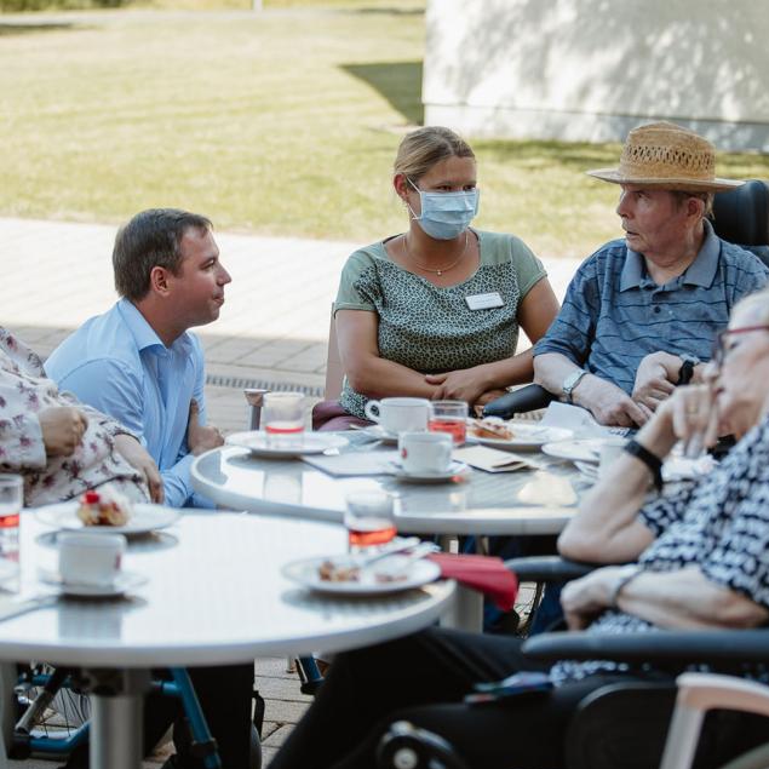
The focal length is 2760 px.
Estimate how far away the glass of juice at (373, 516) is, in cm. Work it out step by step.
Edge pixels: (370, 490), (370, 549)
Physical size ≈ 10.7 cm
Size in the image = 549 − 490 = 59 px
Distance from the camera = focal length × physical size ÷ size in the image = 2760 × 10.7 ÷ 59 = 500.5 cm
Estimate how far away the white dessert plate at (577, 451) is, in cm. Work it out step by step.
Edge pixels: (541, 448), (622, 445)
Physical size ≈ 18.9 cm
Size in the image = √((622 − 541)² + (448 − 445)²) = 81 px
Distance from the camera = focal length × physical size ÷ size in the image = 2760 × 18.9 ÷ 81 = 644.0 cm
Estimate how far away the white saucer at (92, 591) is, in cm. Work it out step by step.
Edge pixels: (39, 580), (146, 581)
Physical size ≈ 17.4 cm
Size in the image = √((146 − 39)² + (581 − 580)²) = 107 px
Distance from the camera = focal length × physical size ÷ size in the image = 2760 × 17.4 ÷ 107 = 448.8 cm
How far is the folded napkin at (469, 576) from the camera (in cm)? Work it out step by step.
Edge pixels: (427, 556), (515, 603)
Physical size ≈ 17.9 cm
Size in the image = √((515 − 427)² + (603 − 556)²) = 100 px
Distance from the camera = focal length × physical size ÷ size in the image = 2760 × 17.9 ÷ 100 = 494.0 cm
